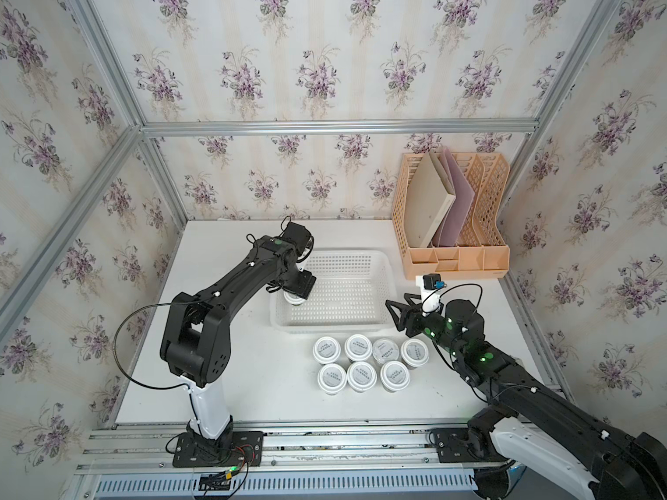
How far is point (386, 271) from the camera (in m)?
0.973
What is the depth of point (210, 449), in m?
0.637
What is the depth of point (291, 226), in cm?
75.1
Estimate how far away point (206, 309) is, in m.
0.506
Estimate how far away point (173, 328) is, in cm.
49.5
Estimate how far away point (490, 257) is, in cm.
106.9
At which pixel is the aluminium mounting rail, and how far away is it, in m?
(502, 452), 0.622 m
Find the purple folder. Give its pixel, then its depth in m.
(447, 231), 1.054 m
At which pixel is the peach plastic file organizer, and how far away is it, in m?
(446, 206), 0.901 m
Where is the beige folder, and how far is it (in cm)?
(429, 187), 99.4 cm
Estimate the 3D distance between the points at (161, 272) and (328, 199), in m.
0.648
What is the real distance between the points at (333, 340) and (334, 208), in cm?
56.1
